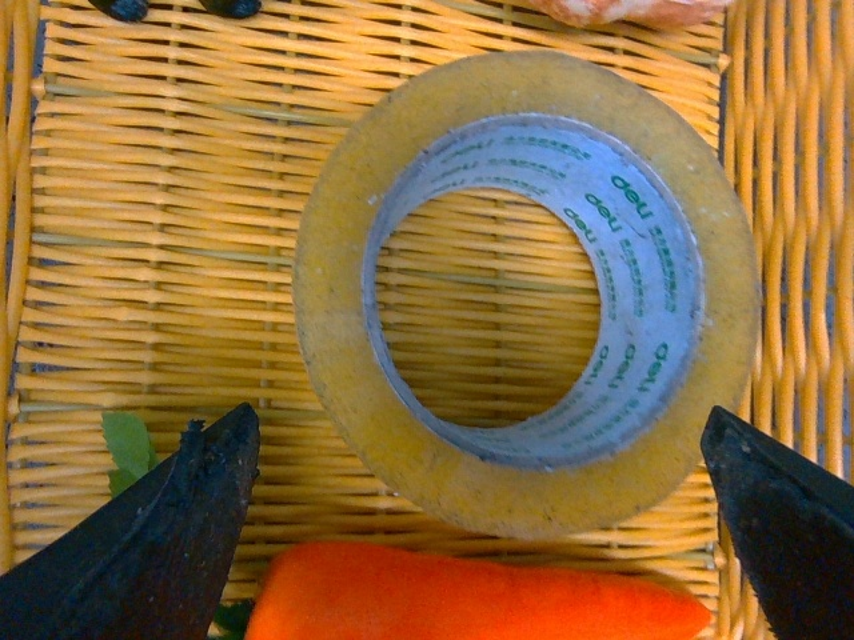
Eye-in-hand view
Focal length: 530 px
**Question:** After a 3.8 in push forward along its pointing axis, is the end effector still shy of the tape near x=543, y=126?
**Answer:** No.

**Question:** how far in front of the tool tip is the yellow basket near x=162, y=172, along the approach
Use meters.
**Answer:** 0.076 m.

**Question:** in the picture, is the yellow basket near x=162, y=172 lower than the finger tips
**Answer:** No.

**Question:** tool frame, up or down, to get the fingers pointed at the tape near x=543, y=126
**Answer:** Up.

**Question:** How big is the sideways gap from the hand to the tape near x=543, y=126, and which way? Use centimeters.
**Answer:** 1.8 cm right.

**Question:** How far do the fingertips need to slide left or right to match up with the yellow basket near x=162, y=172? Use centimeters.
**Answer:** 8.6 cm left.

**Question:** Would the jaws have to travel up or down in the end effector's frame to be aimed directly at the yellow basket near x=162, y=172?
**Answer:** Up.

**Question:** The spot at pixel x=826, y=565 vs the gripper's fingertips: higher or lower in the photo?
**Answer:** Lower.

